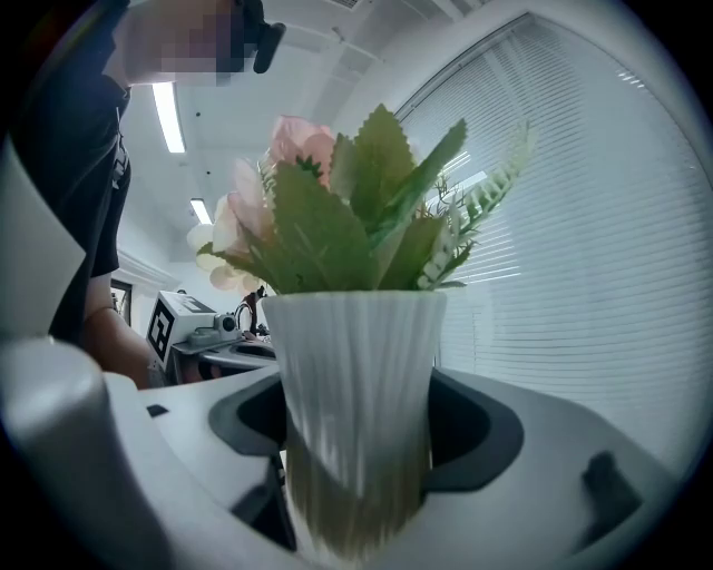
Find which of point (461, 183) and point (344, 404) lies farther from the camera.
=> point (461, 183)
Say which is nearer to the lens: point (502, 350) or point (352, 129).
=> point (502, 350)
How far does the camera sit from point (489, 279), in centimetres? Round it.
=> 50
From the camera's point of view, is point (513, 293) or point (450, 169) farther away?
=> point (450, 169)
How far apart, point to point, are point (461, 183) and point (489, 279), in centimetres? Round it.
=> 40
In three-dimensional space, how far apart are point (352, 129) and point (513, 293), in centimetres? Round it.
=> 181
